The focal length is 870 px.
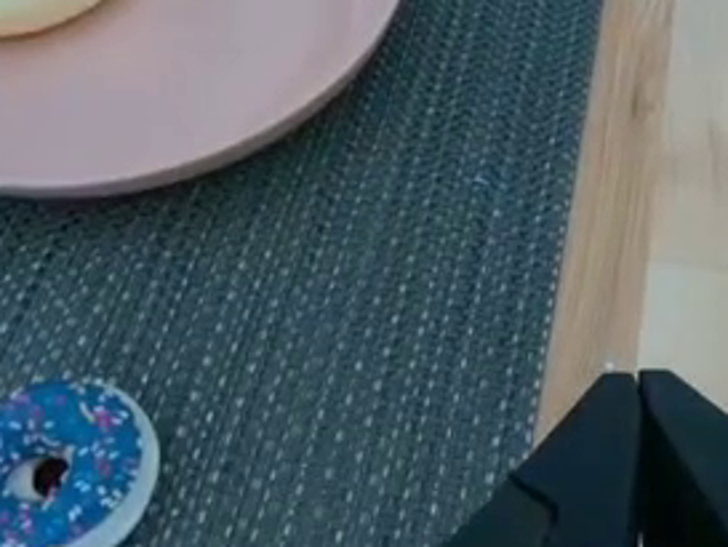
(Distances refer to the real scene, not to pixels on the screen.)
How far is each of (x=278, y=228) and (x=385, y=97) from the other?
6.0cm

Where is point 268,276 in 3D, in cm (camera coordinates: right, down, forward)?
(-2.7, 0.1, 27.1)

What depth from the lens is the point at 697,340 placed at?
241 millimetres

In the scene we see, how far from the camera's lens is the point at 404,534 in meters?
0.23

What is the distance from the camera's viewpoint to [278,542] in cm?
23.0

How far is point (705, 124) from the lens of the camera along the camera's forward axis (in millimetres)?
280

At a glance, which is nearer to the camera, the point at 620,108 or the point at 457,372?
the point at 457,372

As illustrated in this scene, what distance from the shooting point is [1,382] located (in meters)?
0.26

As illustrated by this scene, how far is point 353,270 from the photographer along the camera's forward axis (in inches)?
10.53

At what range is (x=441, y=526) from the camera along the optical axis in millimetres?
226

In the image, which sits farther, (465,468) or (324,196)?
(324,196)

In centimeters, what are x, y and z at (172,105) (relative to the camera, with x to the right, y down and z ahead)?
(-6.0, -5.5, 30.0)

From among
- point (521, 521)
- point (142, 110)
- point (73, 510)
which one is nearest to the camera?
point (521, 521)

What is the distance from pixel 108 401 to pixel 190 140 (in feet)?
0.30

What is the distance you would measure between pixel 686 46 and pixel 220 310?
0.18 metres

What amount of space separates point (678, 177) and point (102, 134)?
18.4 cm

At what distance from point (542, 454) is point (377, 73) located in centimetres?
24.3

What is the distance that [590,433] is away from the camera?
3.25 inches

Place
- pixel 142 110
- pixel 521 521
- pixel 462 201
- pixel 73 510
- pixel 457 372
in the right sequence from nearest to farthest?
pixel 521 521 → pixel 73 510 → pixel 457 372 → pixel 462 201 → pixel 142 110

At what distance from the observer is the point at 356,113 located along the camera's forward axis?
0.30m

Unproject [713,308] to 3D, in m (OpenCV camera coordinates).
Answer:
(0.104, 0.011, 0.245)

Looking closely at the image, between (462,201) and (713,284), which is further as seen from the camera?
(462,201)

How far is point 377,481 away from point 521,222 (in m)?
0.09
